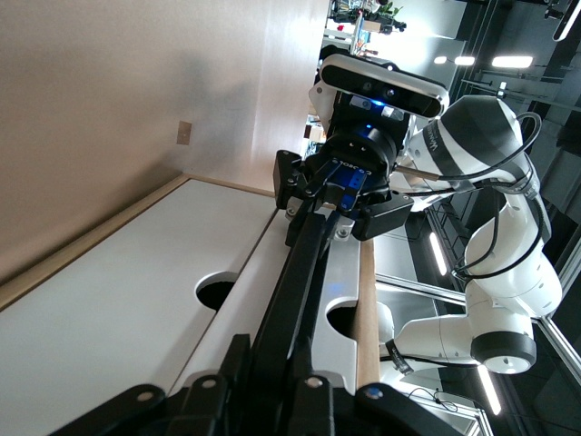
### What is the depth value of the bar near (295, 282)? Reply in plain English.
The bar near (295, 282) sits about 18.6 cm away.

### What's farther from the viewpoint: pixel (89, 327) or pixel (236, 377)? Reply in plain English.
That would be pixel (89, 327).

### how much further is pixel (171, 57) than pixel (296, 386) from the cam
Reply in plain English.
Roughly 19.4 cm farther from the camera.

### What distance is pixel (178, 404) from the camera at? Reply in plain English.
I'd say 11.4 cm.

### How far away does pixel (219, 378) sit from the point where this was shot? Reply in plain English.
The camera is 12.2 cm from pixel (219, 378).

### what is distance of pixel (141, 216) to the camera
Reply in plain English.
Roughly 29.2 cm.

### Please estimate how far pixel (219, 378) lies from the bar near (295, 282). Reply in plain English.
My estimate is 7.3 cm.

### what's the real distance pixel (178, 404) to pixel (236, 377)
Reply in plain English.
It's about 2.3 cm.

